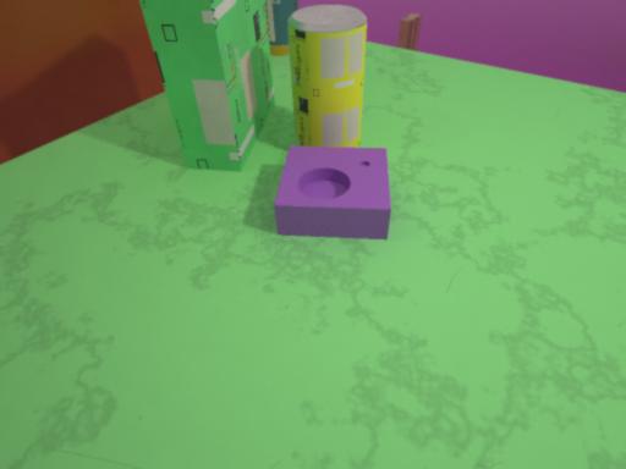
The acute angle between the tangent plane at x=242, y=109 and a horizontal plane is 90°.
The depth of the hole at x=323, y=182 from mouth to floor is 13 mm.
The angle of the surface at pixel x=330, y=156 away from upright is 90°.
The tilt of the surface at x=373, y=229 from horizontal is 90°.
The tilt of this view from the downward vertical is 47°.
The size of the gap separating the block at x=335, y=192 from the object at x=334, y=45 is 23 mm.
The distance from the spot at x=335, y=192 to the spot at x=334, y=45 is 116 mm.
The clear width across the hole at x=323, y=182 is 42 mm.
